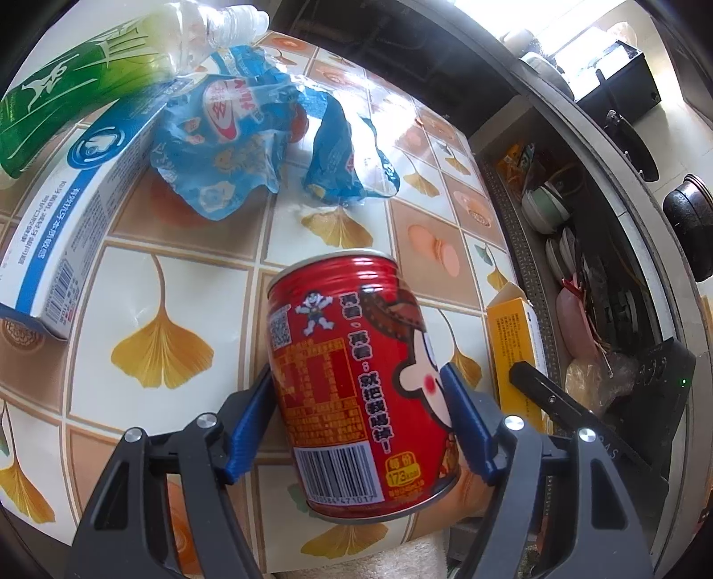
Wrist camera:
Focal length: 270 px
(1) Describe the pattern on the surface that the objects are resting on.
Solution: It has a tile-like pattern of white and tan squares, with yellow ginkgo leaves on many of them.
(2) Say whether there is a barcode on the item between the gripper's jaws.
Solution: Yes, there is a barcode near its lower edge.
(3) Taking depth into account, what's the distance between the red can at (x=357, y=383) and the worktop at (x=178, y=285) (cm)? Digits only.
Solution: 10.5
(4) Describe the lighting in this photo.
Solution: Daylight, brightest at the top right
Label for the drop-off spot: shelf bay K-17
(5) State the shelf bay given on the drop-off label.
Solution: Shelf bay K-17
